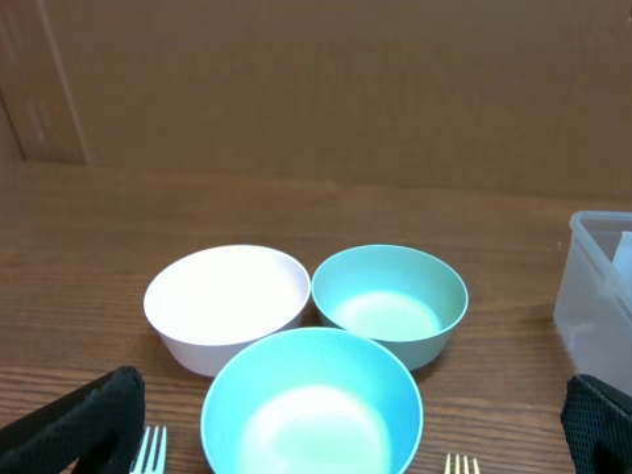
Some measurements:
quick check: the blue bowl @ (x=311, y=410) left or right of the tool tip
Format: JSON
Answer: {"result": "left"}
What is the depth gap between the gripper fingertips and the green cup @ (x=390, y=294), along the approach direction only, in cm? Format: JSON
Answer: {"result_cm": 25.4}
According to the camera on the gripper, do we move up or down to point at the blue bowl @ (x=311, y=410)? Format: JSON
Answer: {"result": "down"}
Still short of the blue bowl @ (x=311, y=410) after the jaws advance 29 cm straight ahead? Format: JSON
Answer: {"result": false}
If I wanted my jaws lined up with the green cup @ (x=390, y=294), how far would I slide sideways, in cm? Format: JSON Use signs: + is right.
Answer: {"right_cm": 2.9}
